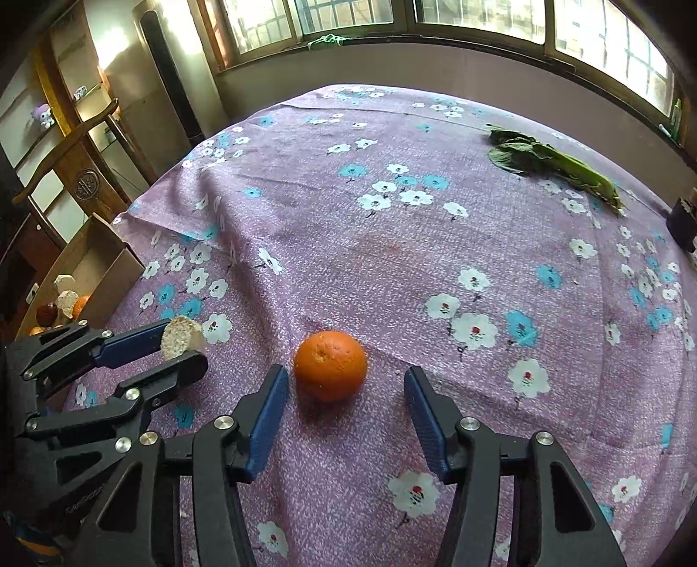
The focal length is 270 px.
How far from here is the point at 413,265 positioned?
0.17 metres

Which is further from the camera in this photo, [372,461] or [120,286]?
[120,286]

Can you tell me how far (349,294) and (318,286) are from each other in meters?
0.02

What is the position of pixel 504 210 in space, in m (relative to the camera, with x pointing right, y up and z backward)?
(0.133, 0.076, -0.185)

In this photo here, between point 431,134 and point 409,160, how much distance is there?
0.08 m

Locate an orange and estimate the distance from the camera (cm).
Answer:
(330,364), 11.3 cm

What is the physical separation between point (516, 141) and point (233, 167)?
35.3cm

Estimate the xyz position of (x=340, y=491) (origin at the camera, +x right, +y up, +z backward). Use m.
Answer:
(-0.002, -0.090, -0.104)

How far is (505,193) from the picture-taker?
196 millimetres

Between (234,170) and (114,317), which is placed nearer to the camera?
(114,317)

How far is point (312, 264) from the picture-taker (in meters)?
0.18

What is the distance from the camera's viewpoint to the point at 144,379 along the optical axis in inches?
3.79

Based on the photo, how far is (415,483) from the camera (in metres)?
0.10

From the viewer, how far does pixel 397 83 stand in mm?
856

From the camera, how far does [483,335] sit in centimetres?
13.4

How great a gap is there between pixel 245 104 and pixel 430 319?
6.476ft

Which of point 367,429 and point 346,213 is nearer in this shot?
point 367,429

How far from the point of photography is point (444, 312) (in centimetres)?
14.6
